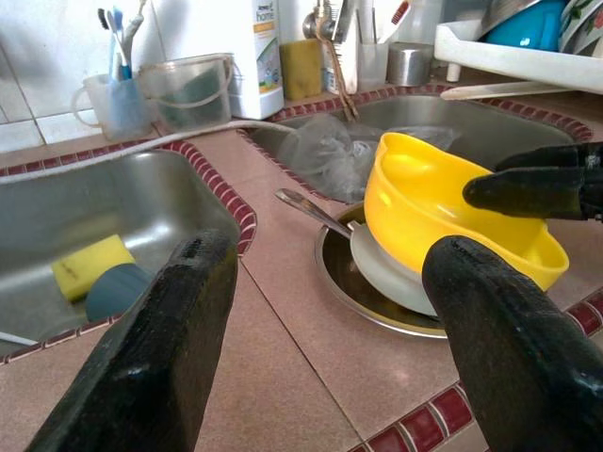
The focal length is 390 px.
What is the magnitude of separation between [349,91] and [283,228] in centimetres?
42.6

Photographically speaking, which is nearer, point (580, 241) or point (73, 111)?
point (580, 241)

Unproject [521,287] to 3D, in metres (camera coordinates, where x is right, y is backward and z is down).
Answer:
(0.043, -0.074, 0.012)

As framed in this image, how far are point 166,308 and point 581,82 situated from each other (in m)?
0.631

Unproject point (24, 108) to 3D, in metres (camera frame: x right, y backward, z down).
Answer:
(-0.375, -0.505, -0.156)

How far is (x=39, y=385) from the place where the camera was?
0.214 m

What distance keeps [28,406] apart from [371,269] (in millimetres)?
210

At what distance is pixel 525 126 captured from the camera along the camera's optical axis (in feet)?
1.910

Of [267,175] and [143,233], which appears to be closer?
[267,175]

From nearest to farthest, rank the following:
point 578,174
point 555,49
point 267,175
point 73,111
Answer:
1. point 578,174
2. point 267,175
3. point 73,111
4. point 555,49

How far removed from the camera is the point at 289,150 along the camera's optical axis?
0.549 m

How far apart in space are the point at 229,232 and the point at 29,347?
7.79 inches

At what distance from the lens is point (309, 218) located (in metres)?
0.341

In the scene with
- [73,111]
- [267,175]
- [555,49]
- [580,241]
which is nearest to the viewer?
[580,241]

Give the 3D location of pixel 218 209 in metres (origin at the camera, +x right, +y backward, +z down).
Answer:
(-0.093, -0.411, -0.017)

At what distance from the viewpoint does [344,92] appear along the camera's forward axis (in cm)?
65.5

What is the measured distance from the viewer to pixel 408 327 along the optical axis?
8.18 inches

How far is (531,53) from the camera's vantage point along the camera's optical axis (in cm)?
55.2

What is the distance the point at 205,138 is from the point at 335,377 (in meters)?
0.403

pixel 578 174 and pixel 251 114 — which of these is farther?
pixel 251 114

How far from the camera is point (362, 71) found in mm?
673

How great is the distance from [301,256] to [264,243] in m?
0.037

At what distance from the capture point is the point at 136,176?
52.2cm
